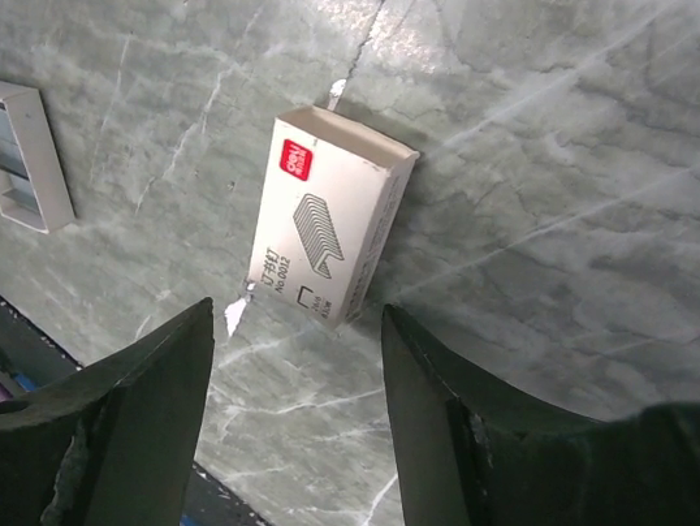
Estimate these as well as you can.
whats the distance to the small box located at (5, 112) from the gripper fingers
I estimate 12 cm.

